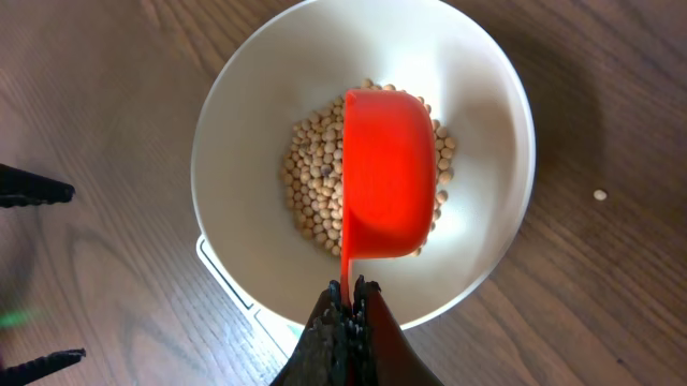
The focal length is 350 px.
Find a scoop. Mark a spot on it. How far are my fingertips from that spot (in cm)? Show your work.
Where the fingertips would meet: pixel (339, 318), depth ~ 9.5 cm
Scoop: pixel (390, 166), depth ~ 9.5 cm
Ahead = object depth - fingertip depth = 9.5 - 9.5 = 0.0 cm
Right of the fingertips ~ 1.4 cm
Down from the fingertips ~ -4.1 cm
Distance = sqrt(ahead**2 + right**2 + down**2) = sqrt(0.0**2 + 1.4**2 + (-4.1)**2) = 4.3 cm
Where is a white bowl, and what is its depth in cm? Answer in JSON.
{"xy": [409, 43], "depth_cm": 18.9}
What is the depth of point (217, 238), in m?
0.183
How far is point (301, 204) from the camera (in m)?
0.228
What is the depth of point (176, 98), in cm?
32.9
